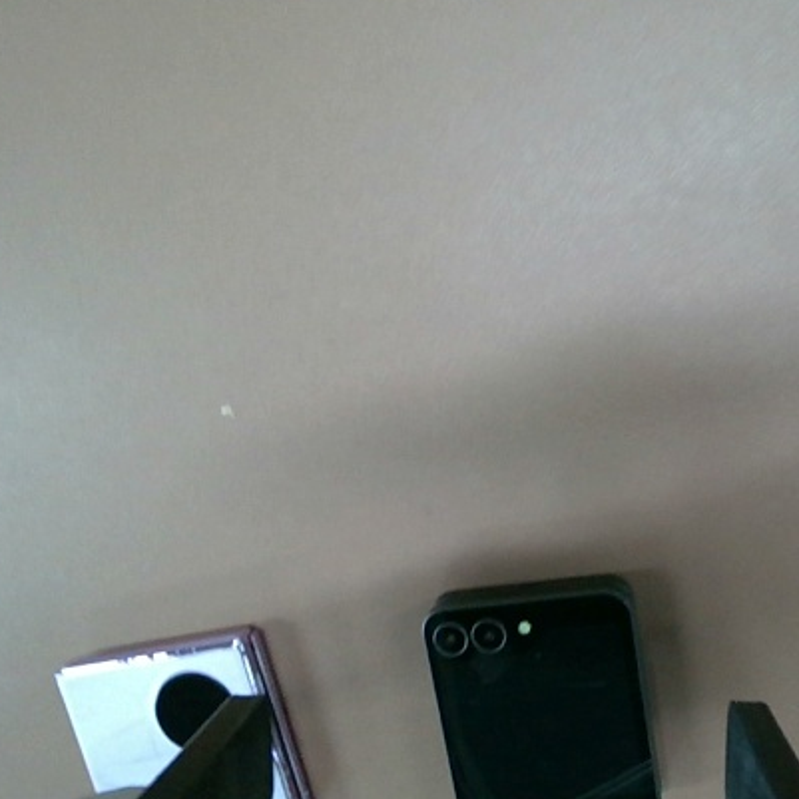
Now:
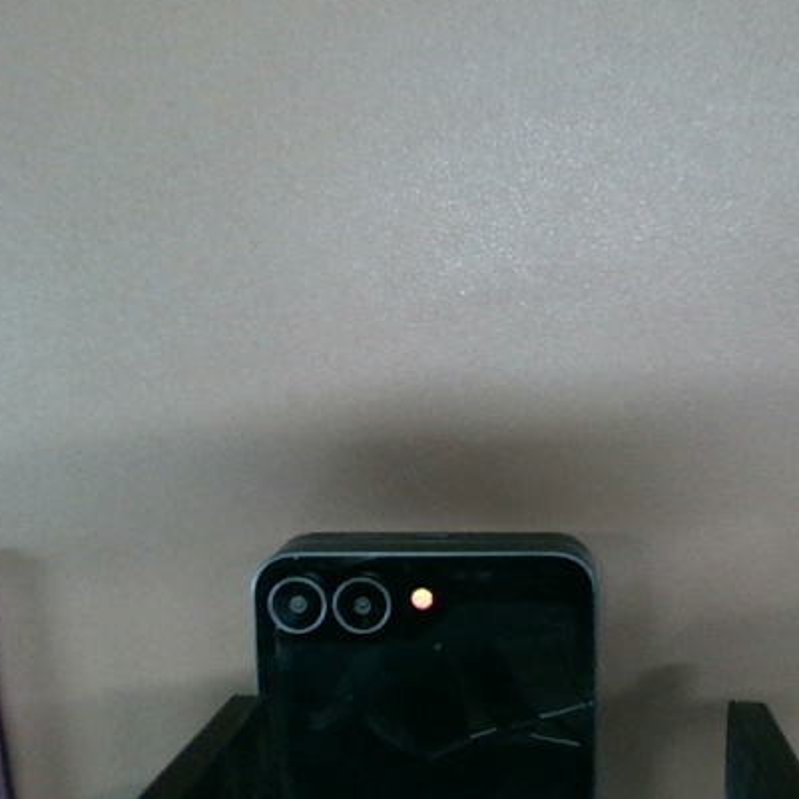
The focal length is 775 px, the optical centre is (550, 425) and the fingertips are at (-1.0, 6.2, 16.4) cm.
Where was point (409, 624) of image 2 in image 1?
[519, 644]
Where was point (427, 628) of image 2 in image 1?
[530, 645]
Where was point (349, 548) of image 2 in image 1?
[475, 600]
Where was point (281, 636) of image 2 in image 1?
[444, 659]
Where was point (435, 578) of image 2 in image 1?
[531, 614]
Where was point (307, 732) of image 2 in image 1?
[468, 712]
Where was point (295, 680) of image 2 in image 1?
[456, 682]
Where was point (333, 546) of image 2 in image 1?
[466, 599]
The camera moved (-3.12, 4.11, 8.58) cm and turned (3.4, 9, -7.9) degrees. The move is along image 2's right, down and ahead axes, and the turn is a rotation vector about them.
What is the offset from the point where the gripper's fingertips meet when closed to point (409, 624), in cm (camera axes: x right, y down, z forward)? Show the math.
In image 1: (519, 644)
Lens distortion: small
Corrected for the turn = (519, 644) rotated by (-3.4, -9, 7.9) degrees = (359, 685)
Parallax in y = 685 - 624 = 61 px
Pixels from centre = 685 - 425 = 260 px
Depth = (focal length * move down - pixels from centre * move ahead) / parallax = (775 * 4.11 - 260 * 8.58) / 61 = (3185.25 - 2230.8) / 61 = 954.45 / 61 = 15.6 cm
Right of the camera = (x - centre x) * depth / focal length = (409 - 550) * 15.6 / 775 = -2.8 cm
Down from the camera = (y - centre y) * depth / focal length = (624 - 425) * 15.6 / 775 = 4.0 cm
From the fingertips = (right, down, depth) - fingertips = (-2.8, 4.0, 15.6) - (-1.0, 6.2, 16.4) = (-1.8, -2.2, -0.8) cm
Would closing now pinch that exact spot? no
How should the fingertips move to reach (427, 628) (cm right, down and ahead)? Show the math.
In image 1: (530, 645)
Lens distortion: small
Corrected for the turn = (530, 645) rotated by (-3.4, -9, 7.9) degrees = (371, 687)
Parallax in y = 687 - 628 = 59 px
Pixels from centre = 687 - 425 = 262 px
Depth = (focal length * move down - pixels from centre * move ahead) / parallax = (775 * 4.11 - 262 * 8.58) / 59 = (3185.25 - 2247.96) / 59 = 937.29 / 59 = 15.9 cm
Right of the camera = (x - centre x) * depth / focal length = (427 - 550) * 15.9 / 775 = -2.5 cm
Down from the camera = (y - centre y) * depth / focal length = (628 - 425) * 15.9 / 775 = 4.2 cm
From the fingertips = (right, down, depth) - fingertips = (-2.5, 4.2, 15.9) - (-1.0, 6.2, 16.4) = (-1.5, -2.0, -0.5) cm
Would closing now pinch that exact spot? no
